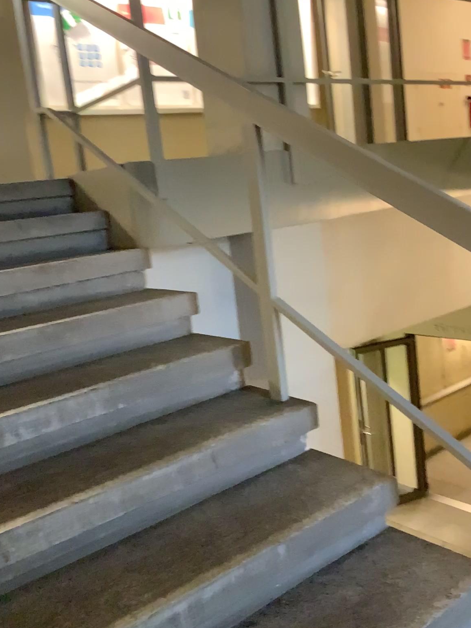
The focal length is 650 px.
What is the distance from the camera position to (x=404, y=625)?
1.48 metres

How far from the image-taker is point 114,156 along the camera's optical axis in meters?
3.21

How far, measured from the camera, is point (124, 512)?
162 centimetres

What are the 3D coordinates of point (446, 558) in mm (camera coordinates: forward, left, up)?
(1715, -549, -636)

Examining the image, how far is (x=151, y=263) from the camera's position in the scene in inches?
119

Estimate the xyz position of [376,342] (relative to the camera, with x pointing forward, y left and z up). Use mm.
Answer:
(4137, -895, -178)

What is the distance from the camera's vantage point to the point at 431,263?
453 cm

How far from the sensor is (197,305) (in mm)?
3336

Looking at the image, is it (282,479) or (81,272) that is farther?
(81,272)

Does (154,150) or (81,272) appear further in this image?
(154,150)

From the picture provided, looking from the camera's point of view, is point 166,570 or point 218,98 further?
point 218,98

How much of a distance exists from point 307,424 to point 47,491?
833mm

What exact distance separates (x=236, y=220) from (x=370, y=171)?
1.39 metres

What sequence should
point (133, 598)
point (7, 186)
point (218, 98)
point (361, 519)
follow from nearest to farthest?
point (133, 598) < point (361, 519) < point (218, 98) < point (7, 186)

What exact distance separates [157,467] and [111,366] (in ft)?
1.66

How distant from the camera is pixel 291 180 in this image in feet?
10.8

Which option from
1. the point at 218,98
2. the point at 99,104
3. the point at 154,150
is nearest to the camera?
the point at 218,98

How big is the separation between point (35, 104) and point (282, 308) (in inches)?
72.3

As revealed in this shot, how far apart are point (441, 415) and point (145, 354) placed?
262 cm

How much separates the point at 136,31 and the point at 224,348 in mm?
1209

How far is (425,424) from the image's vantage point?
161 cm

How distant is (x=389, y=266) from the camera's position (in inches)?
168

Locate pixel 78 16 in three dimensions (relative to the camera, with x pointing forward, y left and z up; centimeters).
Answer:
(250, 62, 117)
